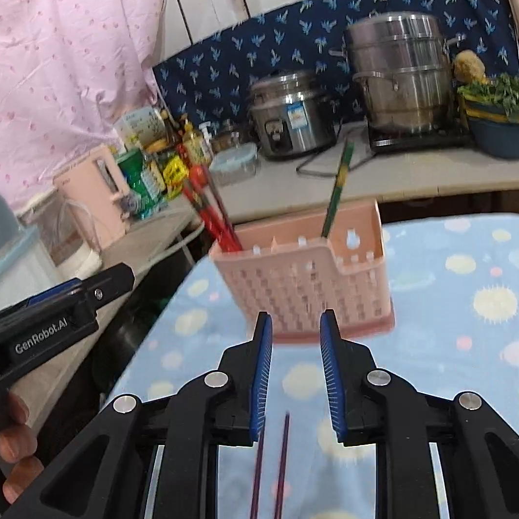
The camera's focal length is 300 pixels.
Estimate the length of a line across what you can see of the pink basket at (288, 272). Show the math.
True size ≈ 15.8 cm
Edges: (290, 215), (315, 340)
Size in the image = √((315 − 290)² + (340 − 215)²) = 127 px
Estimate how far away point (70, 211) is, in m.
0.59
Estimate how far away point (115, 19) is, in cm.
73.7
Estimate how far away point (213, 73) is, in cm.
104.3
